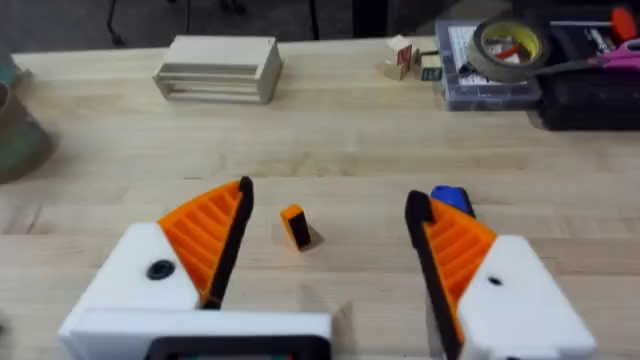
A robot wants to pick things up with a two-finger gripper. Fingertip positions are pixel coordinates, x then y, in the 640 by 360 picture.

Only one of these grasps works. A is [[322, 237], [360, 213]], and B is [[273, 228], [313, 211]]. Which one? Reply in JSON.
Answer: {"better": "B", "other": "misses"}

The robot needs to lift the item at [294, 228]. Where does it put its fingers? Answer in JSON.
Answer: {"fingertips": [[278, 203], [313, 245]]}

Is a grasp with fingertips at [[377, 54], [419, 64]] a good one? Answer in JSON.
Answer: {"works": true}

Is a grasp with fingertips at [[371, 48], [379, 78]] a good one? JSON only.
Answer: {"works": false, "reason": "misses"}

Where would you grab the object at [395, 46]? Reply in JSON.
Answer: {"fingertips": [[378, 51], [416, 68]]}

